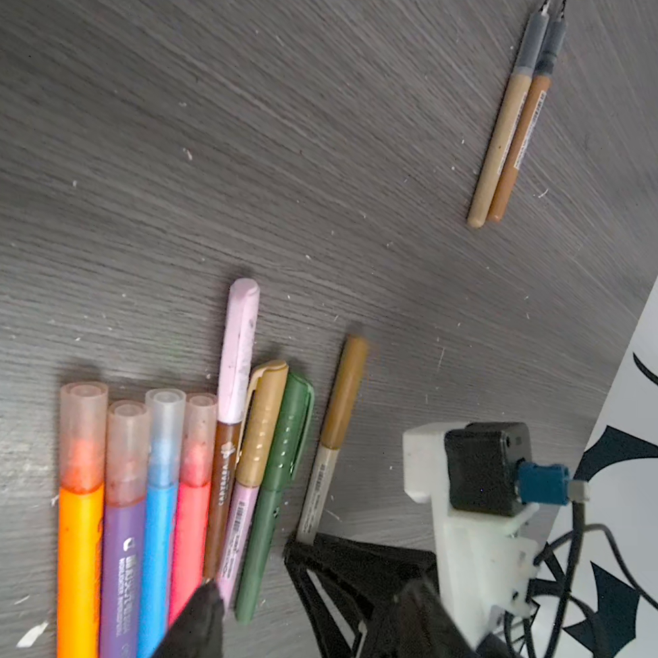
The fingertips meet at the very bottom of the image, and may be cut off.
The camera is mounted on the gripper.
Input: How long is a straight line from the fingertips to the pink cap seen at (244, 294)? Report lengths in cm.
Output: 11.8
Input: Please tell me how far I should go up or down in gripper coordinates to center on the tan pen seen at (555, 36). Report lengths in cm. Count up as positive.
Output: 12.5
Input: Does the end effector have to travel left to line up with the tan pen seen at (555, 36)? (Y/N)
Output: N.
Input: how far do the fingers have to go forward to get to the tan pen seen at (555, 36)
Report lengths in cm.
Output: 25.5
